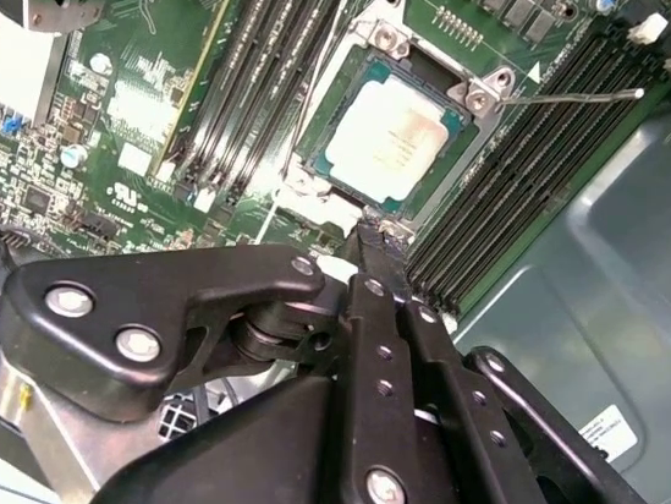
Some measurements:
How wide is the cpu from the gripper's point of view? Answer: 44 mm
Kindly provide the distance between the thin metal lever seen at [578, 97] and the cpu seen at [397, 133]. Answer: 73 mm
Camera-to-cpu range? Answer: 207 mm
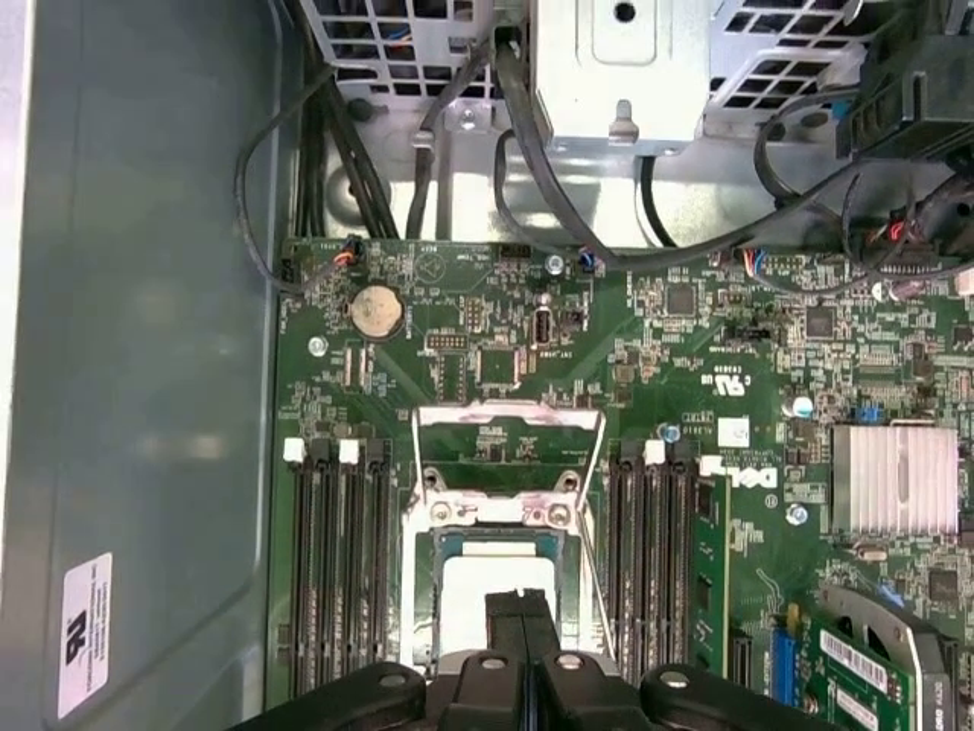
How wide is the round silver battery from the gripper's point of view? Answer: 19 mm
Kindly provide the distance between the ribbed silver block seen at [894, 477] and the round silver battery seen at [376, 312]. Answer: 212 mm
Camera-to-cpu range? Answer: 229 mm
